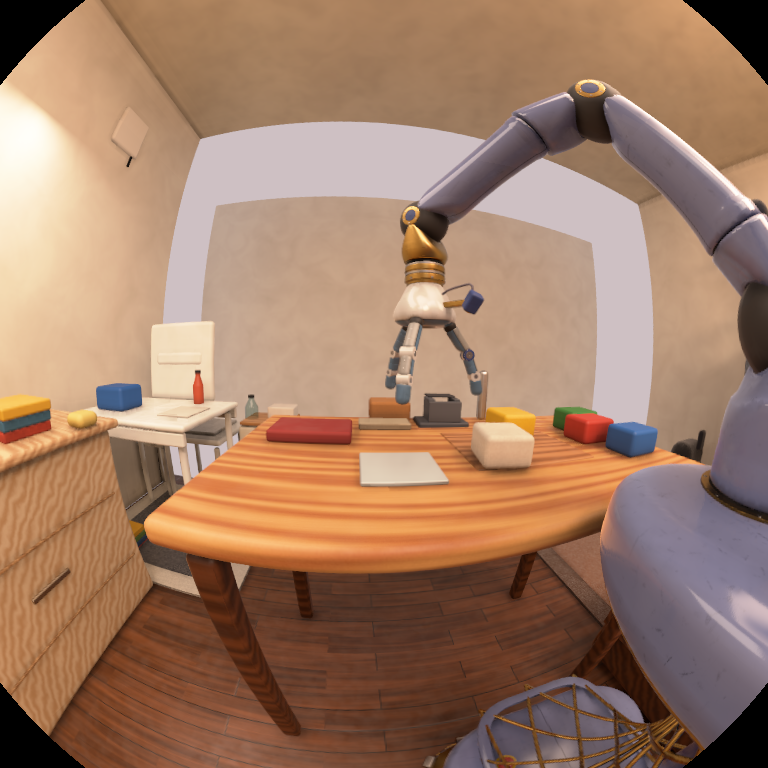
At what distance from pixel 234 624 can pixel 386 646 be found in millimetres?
788

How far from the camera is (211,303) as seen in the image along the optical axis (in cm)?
312.2

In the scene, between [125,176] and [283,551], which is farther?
[125,176]

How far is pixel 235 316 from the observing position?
10.413ft

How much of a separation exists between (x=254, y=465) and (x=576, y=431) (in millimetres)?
692

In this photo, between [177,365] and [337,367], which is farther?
[337,367]

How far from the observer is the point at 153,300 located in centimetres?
164.0

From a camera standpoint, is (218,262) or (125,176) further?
(218,262)

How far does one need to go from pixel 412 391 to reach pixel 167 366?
2.63 meters

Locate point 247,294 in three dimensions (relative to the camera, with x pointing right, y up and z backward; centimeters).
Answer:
(-164.4, 107.8, -316.0)

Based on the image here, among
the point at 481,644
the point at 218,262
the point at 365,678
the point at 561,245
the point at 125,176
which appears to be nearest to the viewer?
the point at 365,678

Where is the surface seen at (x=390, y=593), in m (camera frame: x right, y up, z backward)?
(0.028, -0.905, -1.043)

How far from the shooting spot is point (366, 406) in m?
3.44

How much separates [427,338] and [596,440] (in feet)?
9.62

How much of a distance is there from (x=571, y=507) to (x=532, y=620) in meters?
0.99

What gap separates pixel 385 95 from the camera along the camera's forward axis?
143.3 cm

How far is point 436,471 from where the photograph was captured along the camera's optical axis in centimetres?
43.9

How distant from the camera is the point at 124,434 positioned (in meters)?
0.89

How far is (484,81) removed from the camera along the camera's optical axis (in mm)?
1165

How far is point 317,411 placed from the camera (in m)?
3.39

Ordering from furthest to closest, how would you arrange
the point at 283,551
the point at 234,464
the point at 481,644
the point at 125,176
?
1. the point at 125,176
2. the point at 481,644
3. the point at 234,464
4. the point at 283,551

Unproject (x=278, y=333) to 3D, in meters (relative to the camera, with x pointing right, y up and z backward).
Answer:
(-1.235, 0.591, -3.250)

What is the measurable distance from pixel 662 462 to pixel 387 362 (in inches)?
121.22
